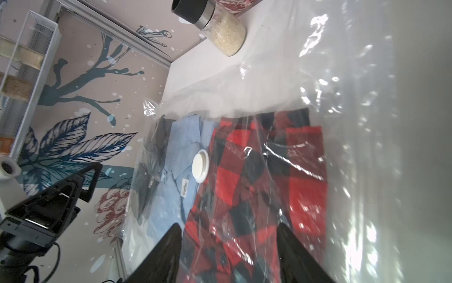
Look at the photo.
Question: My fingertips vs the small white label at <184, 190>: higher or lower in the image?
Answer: Lower.

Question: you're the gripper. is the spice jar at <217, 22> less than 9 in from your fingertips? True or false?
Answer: False.

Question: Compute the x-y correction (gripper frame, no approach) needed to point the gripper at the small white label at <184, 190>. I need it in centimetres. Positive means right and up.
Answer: -8.1, -12.7

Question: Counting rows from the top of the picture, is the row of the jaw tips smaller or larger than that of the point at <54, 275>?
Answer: Smaller.

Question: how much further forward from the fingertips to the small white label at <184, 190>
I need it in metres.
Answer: 0.169

